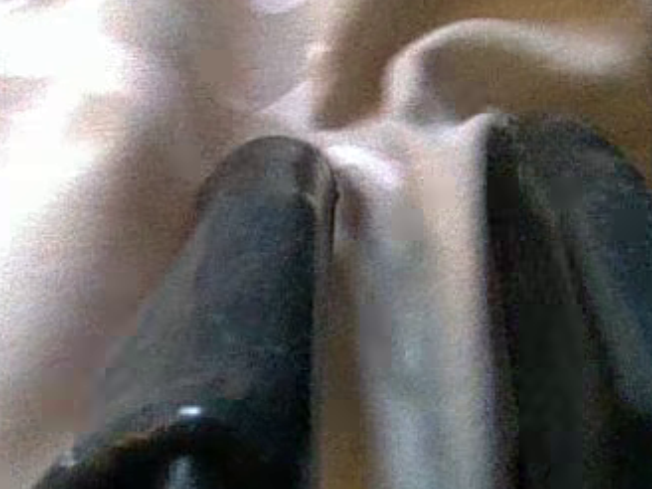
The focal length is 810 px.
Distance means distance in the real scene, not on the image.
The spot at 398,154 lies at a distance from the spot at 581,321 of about 3.9 cm.
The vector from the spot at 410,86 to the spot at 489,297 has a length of 3.2 cm.
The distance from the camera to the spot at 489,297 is 7.8 cm.
